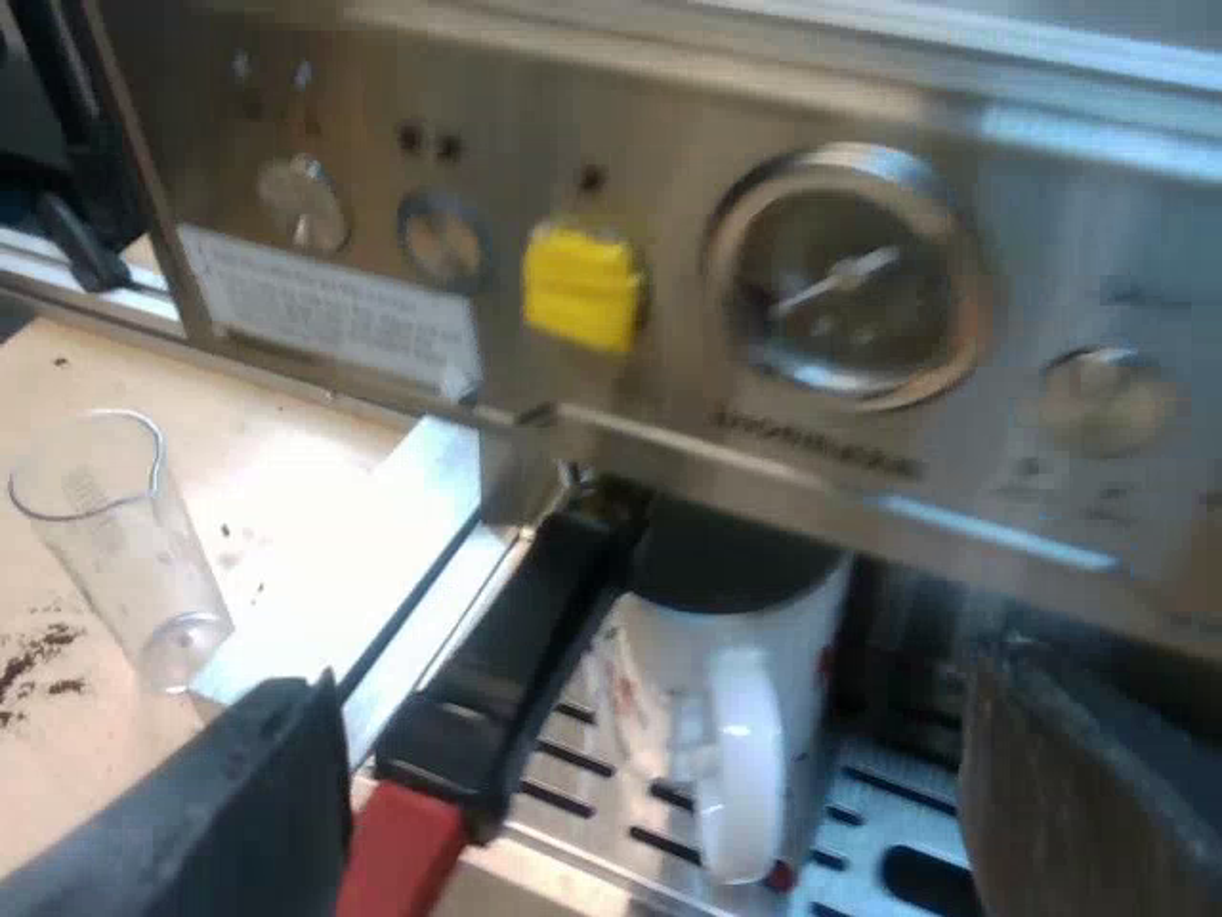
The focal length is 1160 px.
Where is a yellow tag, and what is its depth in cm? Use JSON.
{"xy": [581, 287], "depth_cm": 20.1}
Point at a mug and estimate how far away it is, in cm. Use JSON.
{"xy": [764, 640], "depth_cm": 31.4}
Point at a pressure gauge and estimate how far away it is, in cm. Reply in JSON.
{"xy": [850, 287], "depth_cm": 18.7}
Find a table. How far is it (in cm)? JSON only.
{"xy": [287, 497], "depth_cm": 55.1}
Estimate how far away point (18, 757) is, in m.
0.459
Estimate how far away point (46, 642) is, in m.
0.498
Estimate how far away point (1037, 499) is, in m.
0.199
